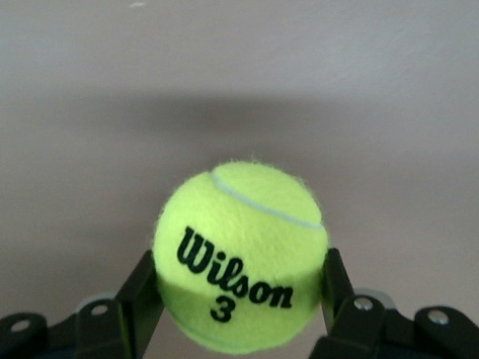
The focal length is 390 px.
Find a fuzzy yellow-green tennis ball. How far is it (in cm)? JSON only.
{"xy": [241, 242], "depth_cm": 12.0}
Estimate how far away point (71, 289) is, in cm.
33.7
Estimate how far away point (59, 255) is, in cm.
33.4
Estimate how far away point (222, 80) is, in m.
0.307
